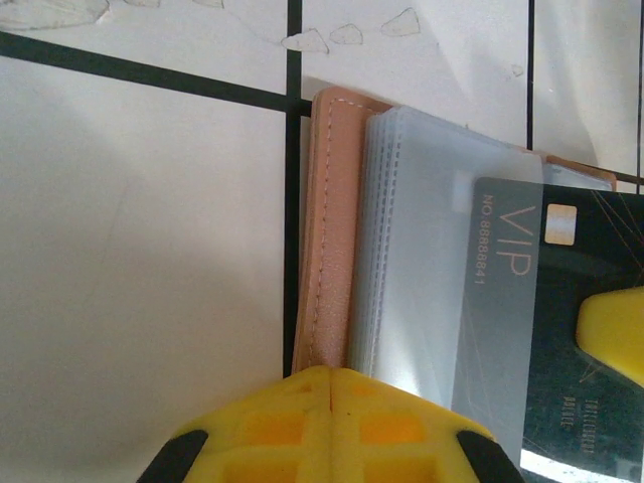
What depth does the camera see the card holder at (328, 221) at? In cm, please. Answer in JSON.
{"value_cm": 9.2}
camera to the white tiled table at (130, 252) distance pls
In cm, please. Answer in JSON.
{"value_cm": 7.5}
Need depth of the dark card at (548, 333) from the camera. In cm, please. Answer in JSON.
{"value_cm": 11.6}
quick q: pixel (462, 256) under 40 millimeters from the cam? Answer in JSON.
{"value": false}
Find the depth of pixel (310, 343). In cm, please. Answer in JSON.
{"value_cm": 9.2}
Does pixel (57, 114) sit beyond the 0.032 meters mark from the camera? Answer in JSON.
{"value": true}
